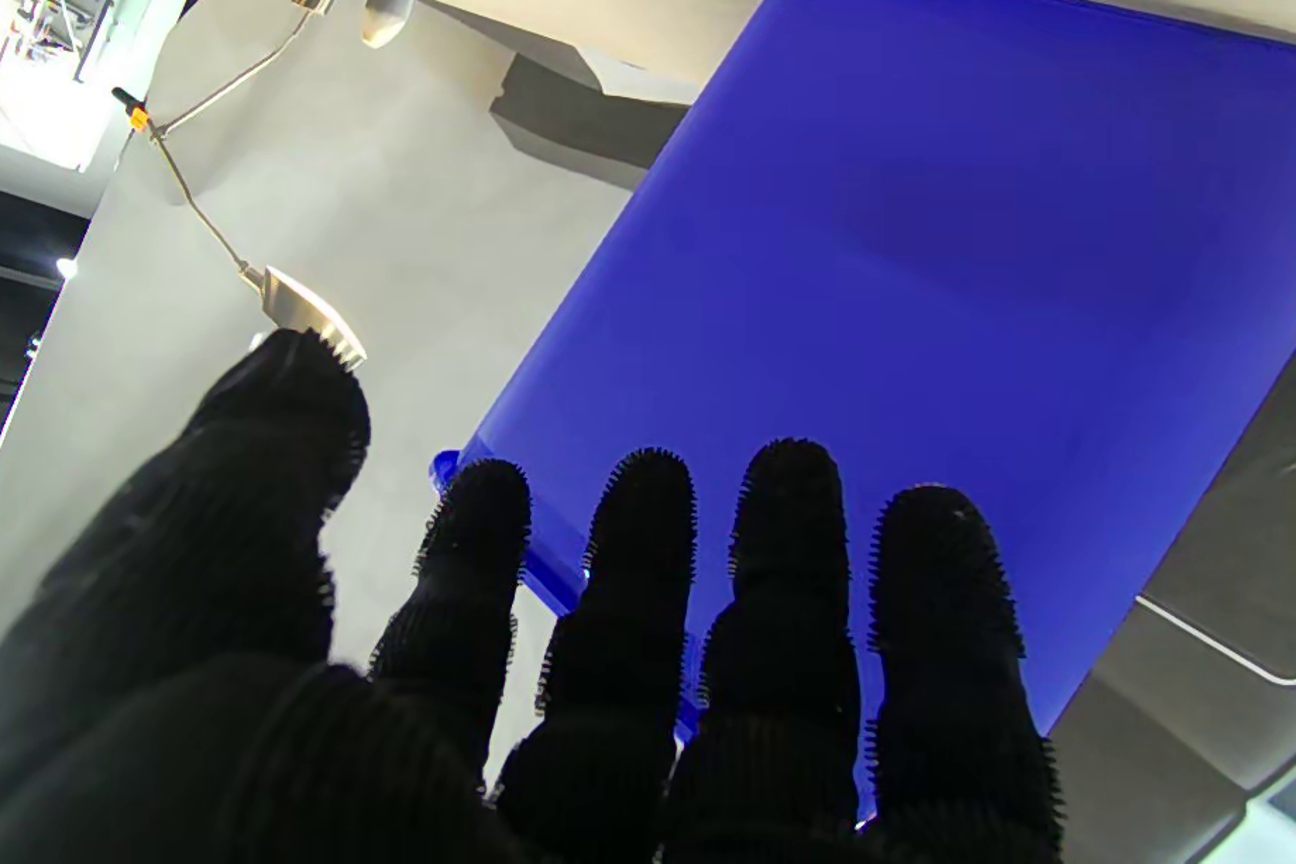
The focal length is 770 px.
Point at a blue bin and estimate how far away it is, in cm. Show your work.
Position in the image: (989, 231)
Endpoints: (662, 155), (1195, 504)
Apparent span = sqrt((1195 - 662)^2 + (504 - 155)^2) = 637 px
True span: about 19.5 cm
Distance = focal length * true span / apparent span = 770 * 19.5 / 637 = 23.6 cm
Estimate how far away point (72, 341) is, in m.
1.006
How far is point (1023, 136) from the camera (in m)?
0.224
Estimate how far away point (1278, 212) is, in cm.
19.2
